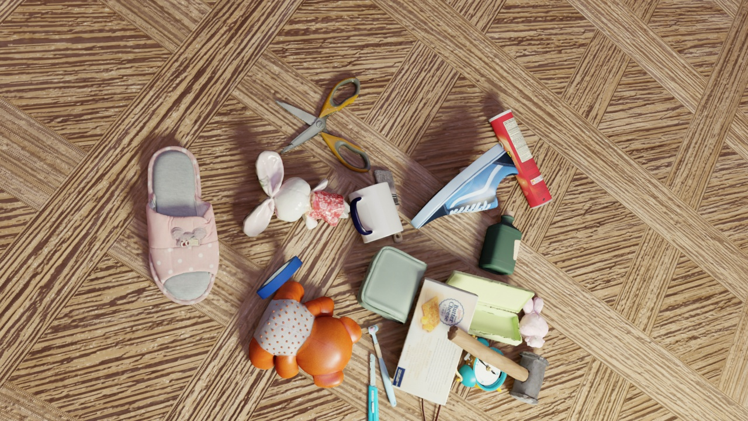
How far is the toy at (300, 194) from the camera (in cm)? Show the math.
Endpoints: (246, 216), (348, 216)
Physical span ≈ 18.5 cm
Span in the image = 348 - 246 = 102 px
Focal length ≈ 540 px
Distance = focal length * physical span / span in the image = 540 * 18.5 / 102 = 97.9 cm
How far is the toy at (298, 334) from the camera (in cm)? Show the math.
Endpoints: (260, 317), (351, 356)
Physical span ≈ 17.2 cm
Span in the image = sqrt((351 - 260)^2 + (356 - 317)^2) = 99 px
Distance = focal length * physical span / span in the image = 540 * 17.2 / 99 = 93.8 cm
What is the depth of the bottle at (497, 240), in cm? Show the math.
Endpoints: (508, 214), (494, 273)
Physical span ≈ 12.6 cm
Span in the image = sqrt((508 - 494)^2 + (273 - 214)^2) = 61 px
Distance = focal length * physical span / span in the image = 540 * 12.6 / 61 = 111.5 cm
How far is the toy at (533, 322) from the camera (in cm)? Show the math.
Endpoints: (529, 299), (539, 348)
Physical span ≈ 10.4 cm
Span in the image = sqrt((539 - 529)^2 + (348 - 299)^2) = 50 px
Distance = focal length * physical span / span in the image = 540 * 10.4 / 50 = 112.3 cm
